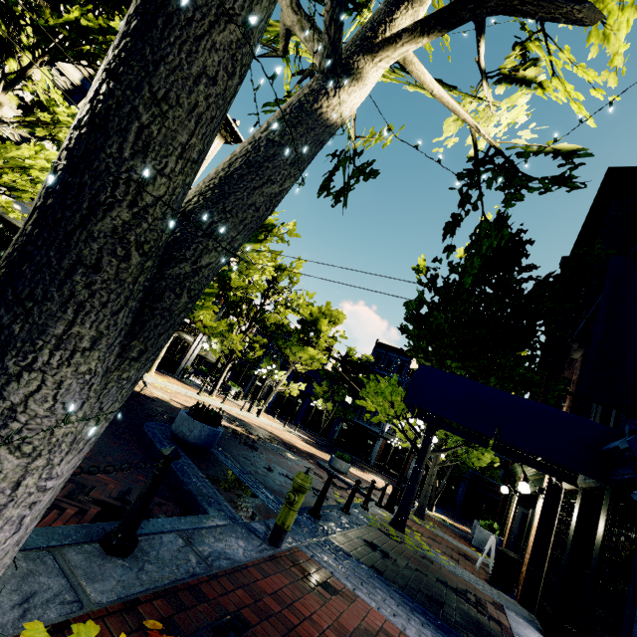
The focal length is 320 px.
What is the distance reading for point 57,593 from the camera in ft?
6.70

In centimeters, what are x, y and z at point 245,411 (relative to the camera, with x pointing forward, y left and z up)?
(2167, 498, -633)

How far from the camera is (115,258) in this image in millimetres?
969

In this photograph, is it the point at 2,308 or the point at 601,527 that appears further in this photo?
the point at 601,527

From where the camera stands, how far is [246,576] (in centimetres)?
330

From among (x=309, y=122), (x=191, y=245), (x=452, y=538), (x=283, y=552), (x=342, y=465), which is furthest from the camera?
(x=342, y=465)

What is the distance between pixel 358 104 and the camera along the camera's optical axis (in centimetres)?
222

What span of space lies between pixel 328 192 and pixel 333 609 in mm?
5797

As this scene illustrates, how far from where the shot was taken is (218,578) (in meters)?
3.04

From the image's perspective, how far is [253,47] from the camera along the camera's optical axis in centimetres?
112

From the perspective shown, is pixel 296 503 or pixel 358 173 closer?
pixel 296 503

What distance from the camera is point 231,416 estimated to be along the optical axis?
16.4 m

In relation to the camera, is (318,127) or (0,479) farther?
(318,127)

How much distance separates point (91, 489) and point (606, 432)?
8557 millimetres

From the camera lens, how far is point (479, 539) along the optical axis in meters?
13.0

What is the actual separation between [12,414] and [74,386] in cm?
15

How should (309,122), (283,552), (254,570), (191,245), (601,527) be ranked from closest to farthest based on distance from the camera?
1. (191,245)
2. (309,122)
3. (254,570)
4. (283,552)
5. (601,527)

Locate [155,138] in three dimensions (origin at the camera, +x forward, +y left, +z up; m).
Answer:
(0.94, 0.48, 0.53)

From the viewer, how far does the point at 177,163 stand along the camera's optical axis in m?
1.01

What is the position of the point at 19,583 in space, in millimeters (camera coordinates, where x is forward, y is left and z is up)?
(1982, 1862, -1651)

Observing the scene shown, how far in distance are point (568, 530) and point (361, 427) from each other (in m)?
31.1

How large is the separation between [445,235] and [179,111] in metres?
4.09

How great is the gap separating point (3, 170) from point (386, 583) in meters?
13.6
